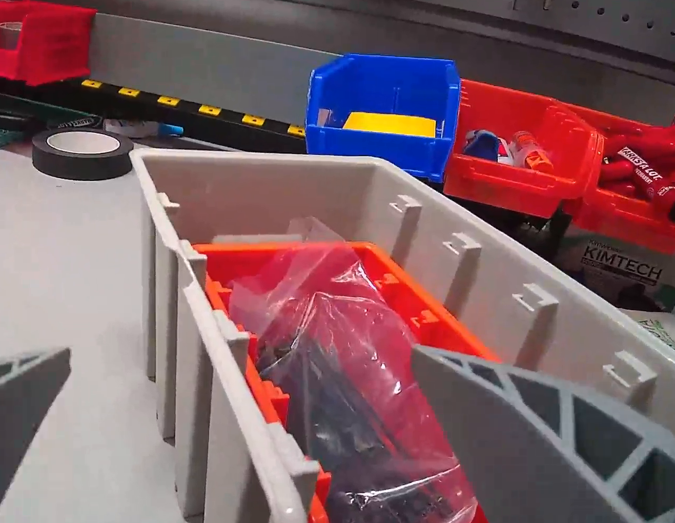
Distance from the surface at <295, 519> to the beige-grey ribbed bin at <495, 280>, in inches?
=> 6.3 inches.
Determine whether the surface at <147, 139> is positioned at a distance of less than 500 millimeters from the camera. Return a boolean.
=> False
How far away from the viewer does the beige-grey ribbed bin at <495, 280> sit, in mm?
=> 227 millimeters.
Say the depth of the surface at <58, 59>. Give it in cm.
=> 49.9 centimeters.
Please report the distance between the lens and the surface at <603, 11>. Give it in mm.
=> 483 millimeters.
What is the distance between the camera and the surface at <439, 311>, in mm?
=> 231 millimeters.
